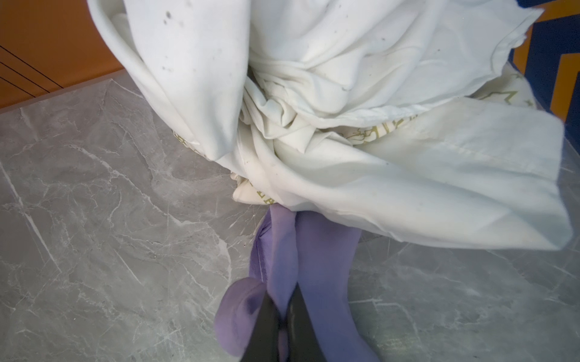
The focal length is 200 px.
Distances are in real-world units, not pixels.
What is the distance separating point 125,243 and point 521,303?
428mm

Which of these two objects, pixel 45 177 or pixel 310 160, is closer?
pixel 310 160

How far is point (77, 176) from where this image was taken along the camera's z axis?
325 mm

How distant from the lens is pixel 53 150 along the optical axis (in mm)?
355

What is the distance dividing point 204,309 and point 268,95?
222mm

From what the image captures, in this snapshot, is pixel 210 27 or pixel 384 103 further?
pixel 384 103

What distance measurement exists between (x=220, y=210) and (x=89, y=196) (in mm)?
218

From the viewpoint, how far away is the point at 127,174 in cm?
30.7

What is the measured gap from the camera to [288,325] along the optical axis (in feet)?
0.227

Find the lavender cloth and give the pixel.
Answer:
(316,250)

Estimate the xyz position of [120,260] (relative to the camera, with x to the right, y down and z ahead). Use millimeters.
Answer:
(-210, 104, 263)

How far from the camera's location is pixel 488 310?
0.180 meters

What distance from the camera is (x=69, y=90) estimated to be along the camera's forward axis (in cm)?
40.6

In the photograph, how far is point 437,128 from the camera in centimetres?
15.0

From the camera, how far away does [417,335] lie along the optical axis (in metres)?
0.184

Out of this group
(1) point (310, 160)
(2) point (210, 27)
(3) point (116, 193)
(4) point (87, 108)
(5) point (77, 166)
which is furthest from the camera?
(4) point (87, 108)

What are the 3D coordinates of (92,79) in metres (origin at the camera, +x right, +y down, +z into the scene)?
(-0.378, -0.178, 0.403)

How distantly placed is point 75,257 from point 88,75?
0.365 m
